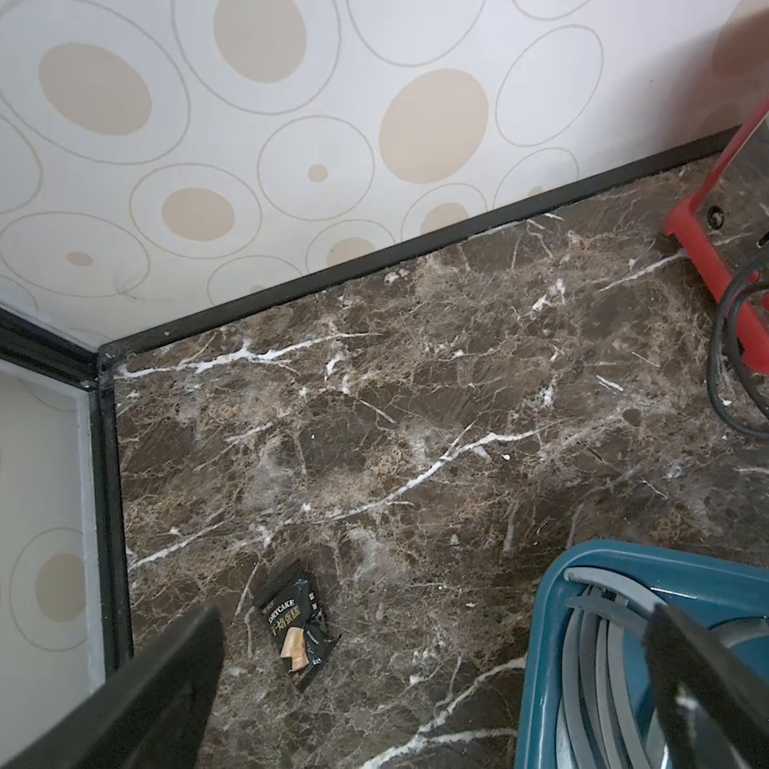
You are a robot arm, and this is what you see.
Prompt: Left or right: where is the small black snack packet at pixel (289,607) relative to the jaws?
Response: left

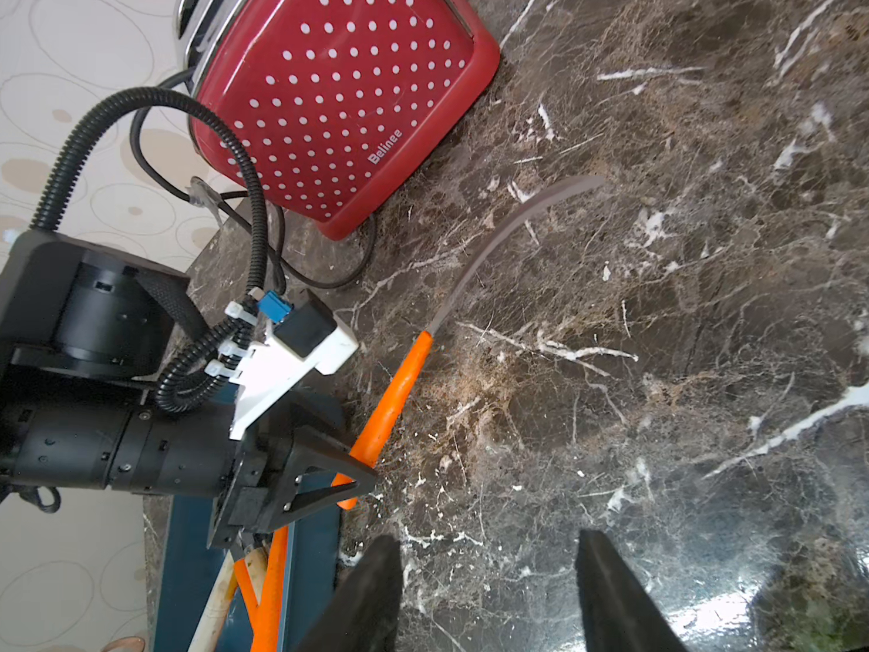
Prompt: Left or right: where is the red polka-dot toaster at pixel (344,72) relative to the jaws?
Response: left

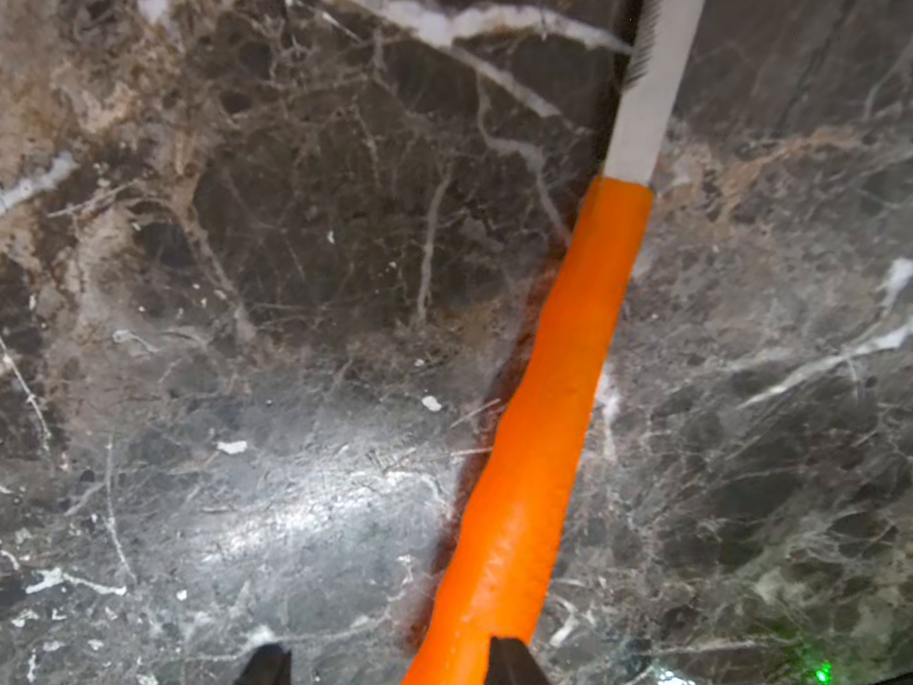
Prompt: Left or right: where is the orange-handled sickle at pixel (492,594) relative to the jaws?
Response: right

